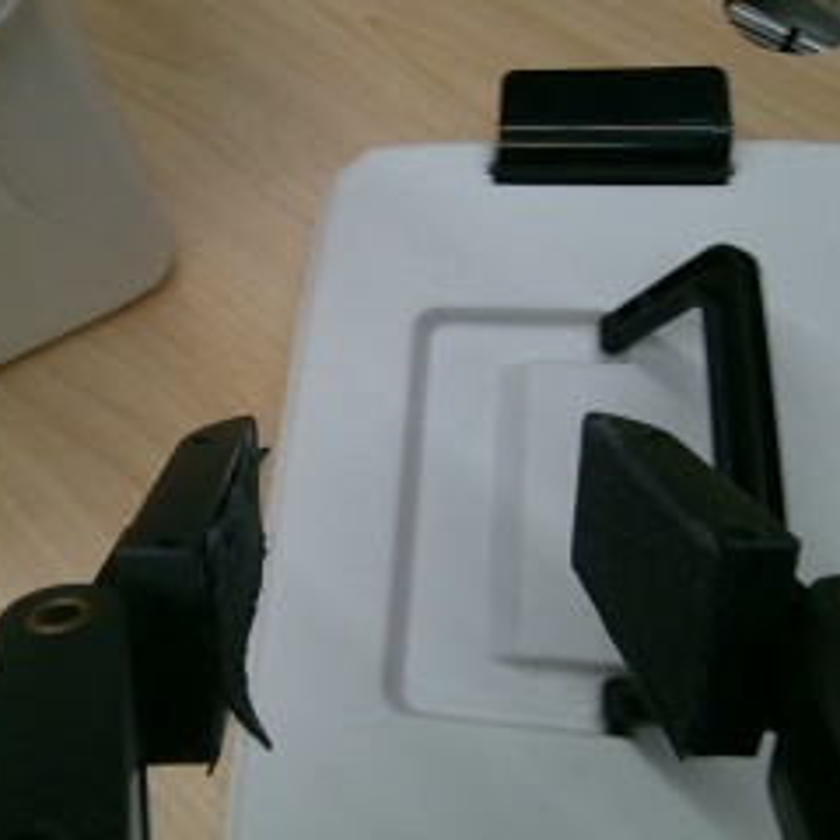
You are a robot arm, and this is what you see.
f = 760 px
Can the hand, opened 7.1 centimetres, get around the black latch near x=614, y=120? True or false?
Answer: True
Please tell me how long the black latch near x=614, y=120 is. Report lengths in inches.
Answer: About 2.6 inches
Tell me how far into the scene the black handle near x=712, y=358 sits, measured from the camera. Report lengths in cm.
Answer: About 16.8 centimetres
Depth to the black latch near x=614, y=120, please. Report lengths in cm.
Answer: About 22.6 centimetres
